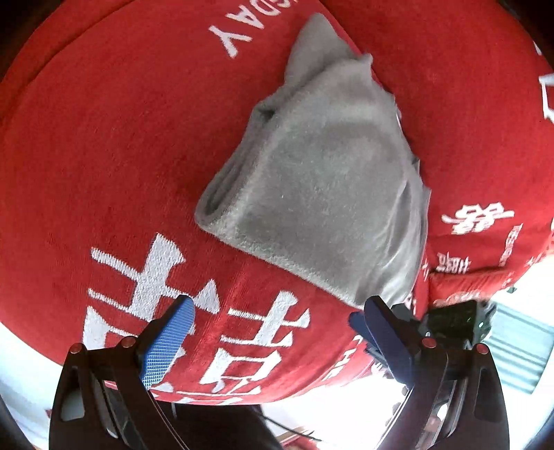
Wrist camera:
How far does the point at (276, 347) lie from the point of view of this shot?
21.2 cm
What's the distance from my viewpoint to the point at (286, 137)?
14.6 cm
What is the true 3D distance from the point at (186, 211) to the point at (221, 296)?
7.0 cm
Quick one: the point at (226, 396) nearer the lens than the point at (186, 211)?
Nope
